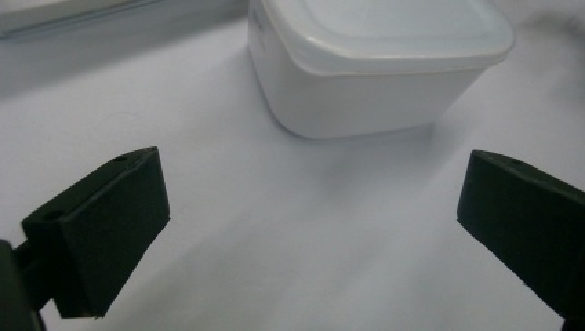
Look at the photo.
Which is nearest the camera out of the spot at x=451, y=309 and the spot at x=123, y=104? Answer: The spot at x=451, y=309.
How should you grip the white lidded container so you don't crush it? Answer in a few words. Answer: Gently, by its opposite sides.
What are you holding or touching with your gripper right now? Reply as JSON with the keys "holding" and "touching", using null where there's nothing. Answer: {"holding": null, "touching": null}
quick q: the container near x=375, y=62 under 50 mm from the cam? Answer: No.
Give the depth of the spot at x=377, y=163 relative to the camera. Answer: 171 mm.
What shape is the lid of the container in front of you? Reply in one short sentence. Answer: It looks like a rectangle with rounded corners.
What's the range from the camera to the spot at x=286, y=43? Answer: 123 mm.
